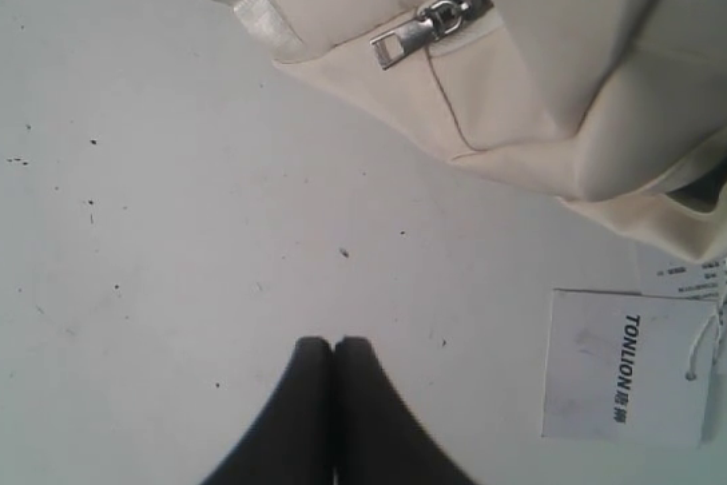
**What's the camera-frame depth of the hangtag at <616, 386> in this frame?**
Estimated at 29.3 centimeters.

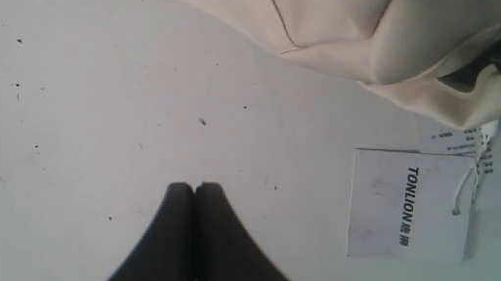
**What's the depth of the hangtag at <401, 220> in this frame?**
Estimated at 29.3 centimeters.

